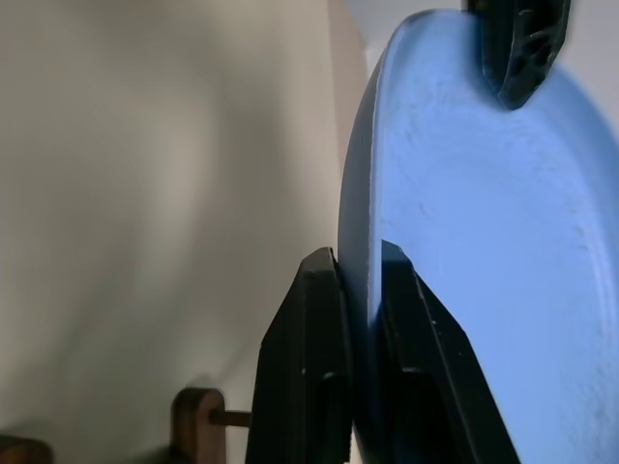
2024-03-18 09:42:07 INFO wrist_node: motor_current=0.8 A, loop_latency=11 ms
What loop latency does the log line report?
The log line reports a loop latency of 11 ms.
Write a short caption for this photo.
A robot gripper pinches the rim of a blue plate-like object.
Measure how far the point at x=198, y=425 and the spot at pixel x=605, y=258 are from each other. Reply in plain English.
Somewhere around 217 millimetres.
Now find how far the spot at pixel x=477, y=286 is from the spot at pixel x=458, y=206. Reply in plain English.
I get 30 millimetres.
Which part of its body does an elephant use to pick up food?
Its trunk
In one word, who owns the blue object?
Unknown
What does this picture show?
Black gripper fingers are holding the edge of a smooth, light blue, rounded object that looks like a plate, with a plain pale surface and some brown wooden pieces nearby.
